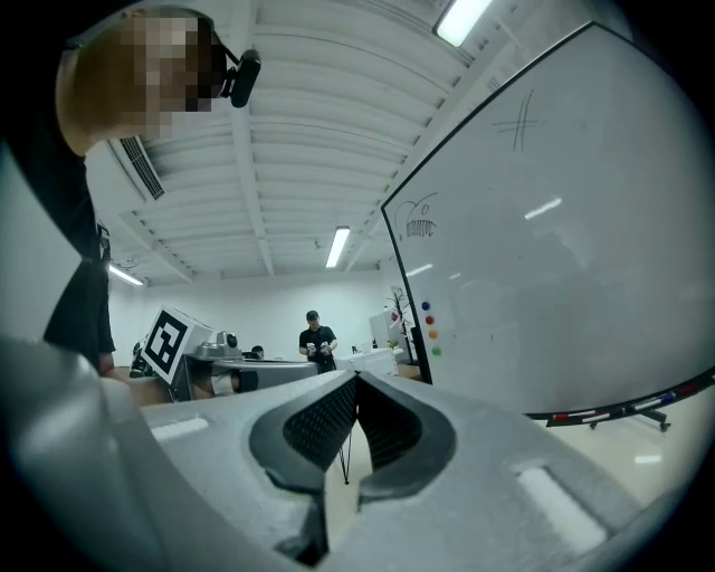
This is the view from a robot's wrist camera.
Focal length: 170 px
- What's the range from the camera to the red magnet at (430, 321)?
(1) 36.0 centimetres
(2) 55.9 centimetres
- 2
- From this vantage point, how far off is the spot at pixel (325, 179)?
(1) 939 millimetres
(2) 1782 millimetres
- 2
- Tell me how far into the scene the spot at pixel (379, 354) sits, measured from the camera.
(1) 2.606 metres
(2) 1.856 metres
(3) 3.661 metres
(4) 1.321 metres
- 4
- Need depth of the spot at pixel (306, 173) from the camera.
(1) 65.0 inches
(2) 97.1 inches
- 1
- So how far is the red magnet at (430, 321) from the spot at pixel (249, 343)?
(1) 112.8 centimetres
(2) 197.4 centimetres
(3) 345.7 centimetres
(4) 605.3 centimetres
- 3
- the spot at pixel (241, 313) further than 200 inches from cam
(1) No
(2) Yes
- 1
